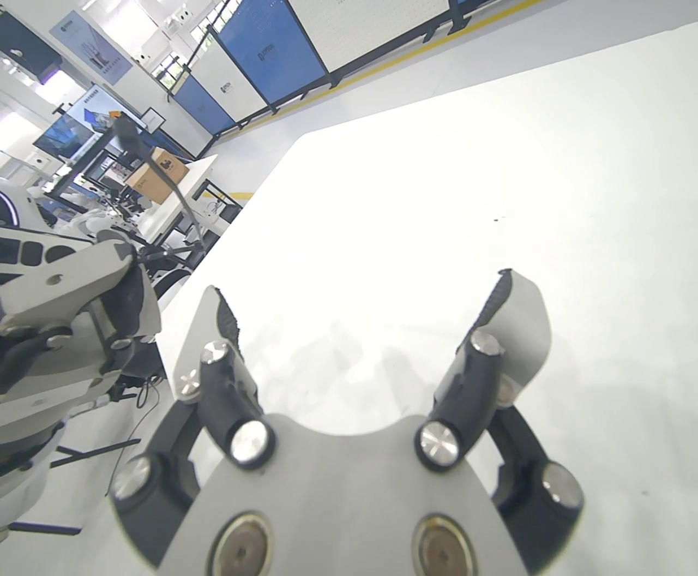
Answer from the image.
From the camera's viewpoint, the closer of point (414,72) and point (575,39) is point (575,39).
Between point (626,183) and point (102,138), the one lying at greater depth is point (102,138).
Of point (274,192) and point (109,55), the one with the larger depth is point (109,55).
Point (429,208) sits 271 mm from the camera.
Straight-line distance, point (274,192) to point (414,72): 1875 mm.
The direct distance between point (109,55) and point (575,39) works out to 5407 mm.
